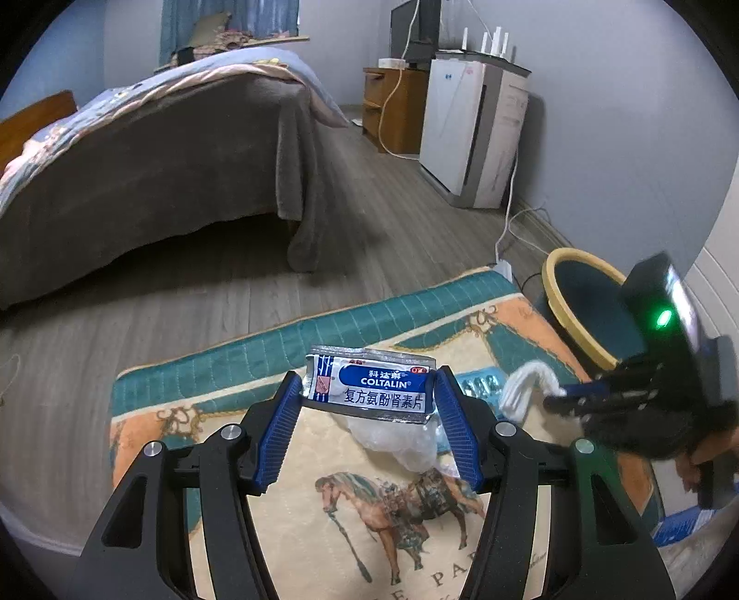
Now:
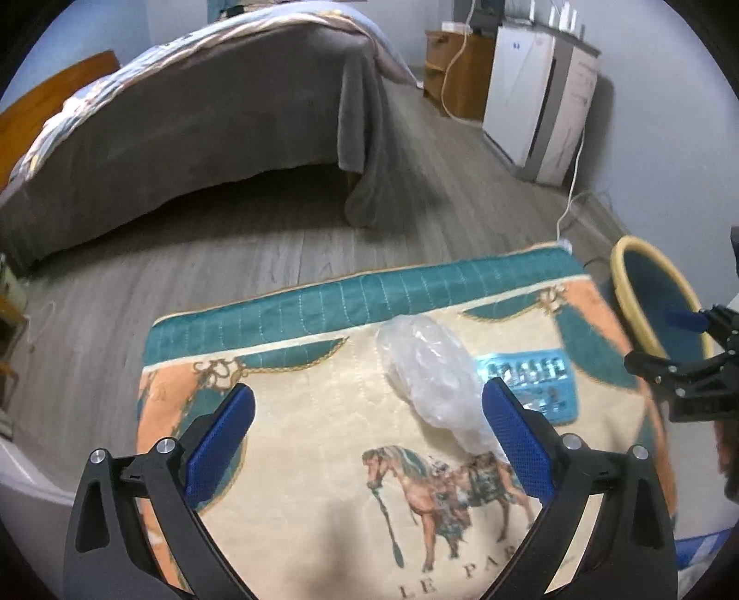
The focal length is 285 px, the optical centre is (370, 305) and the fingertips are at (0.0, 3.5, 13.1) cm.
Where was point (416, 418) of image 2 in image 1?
[359, 446]
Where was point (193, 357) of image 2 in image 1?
[155, 406]
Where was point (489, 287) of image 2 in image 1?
[418, 319]
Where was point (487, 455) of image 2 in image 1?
[432, 472]
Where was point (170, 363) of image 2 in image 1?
[135, 413]
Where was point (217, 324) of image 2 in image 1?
[174, 375]
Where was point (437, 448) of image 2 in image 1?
[383, 471]
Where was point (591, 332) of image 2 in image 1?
[526, 346]
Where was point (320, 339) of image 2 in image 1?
[266, 383]
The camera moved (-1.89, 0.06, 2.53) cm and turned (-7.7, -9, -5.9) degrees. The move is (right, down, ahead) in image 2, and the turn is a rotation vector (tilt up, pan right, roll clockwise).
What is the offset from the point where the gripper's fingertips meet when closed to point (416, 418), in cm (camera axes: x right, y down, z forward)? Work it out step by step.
In image 1: (359, 446)
Lens distortion: too large to triangulate
Depth ≈ 20.0 cm
Right of the camera ≈ 3.5 cm
Down from the camera ≈ 8.5 cm
Offset = (right, down, depth) − fingertips = (3.5, 8.5, 20.0) − (0.0, 3.5, 13.1) = (3.5, 5.0, 6.9) cm
Between the fingers? no
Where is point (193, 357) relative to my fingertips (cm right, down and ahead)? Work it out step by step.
In image 1: (155, 406)
Lens distortion: too large to triangulate
Depth ≈ 21.3 cm
Right of the camera ≈ -15.6 cm
Down from the camera ≈ 4.6 cm
Offset = (right, down, depth) − fingertips = (-15.6, 4.6, 21.3) − (0.0, 3.5, 13.1) = (-15.6, 1.1, 8.2) cm
Between the fingers? no
